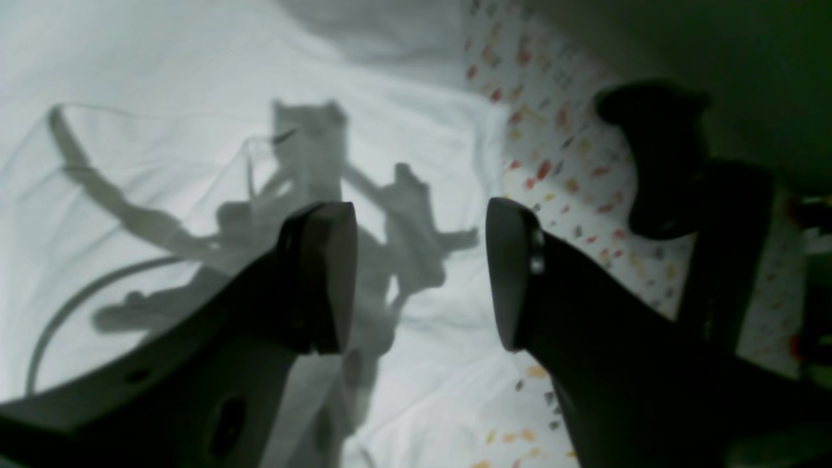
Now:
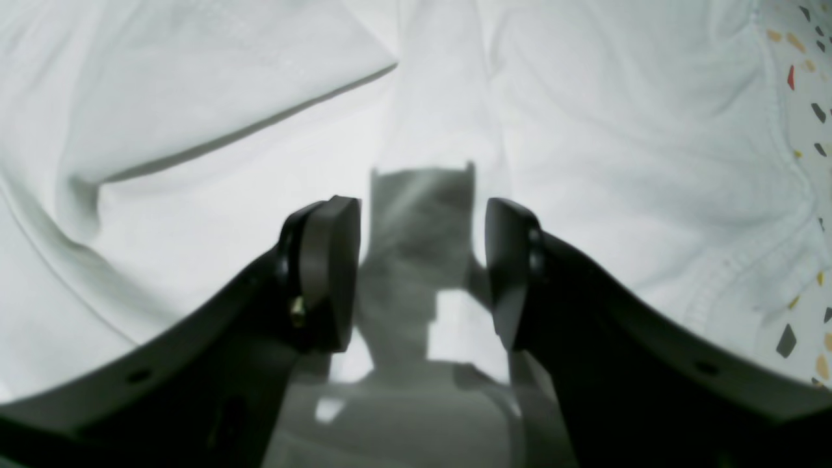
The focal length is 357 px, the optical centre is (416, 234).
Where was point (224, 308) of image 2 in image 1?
on the gripper
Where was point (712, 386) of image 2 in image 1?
on the gripper
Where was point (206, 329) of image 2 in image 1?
on the gripper
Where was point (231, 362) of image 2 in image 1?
on the gripper
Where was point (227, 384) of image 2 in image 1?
on the gripper
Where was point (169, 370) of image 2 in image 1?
on the gripper
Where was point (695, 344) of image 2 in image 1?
on the gripper
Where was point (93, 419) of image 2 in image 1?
on the gripper
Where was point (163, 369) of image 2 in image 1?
on the gripper
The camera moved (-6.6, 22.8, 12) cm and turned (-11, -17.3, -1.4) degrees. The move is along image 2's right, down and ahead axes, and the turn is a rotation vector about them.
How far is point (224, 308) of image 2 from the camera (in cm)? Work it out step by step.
In image 1: it moves with the camera, so can't triangulate
Depth ~ 6.9 cm
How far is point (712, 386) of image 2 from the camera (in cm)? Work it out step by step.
In image 1: it moves with the camera, so can't triangulate
Depth ~ 4.6 cm
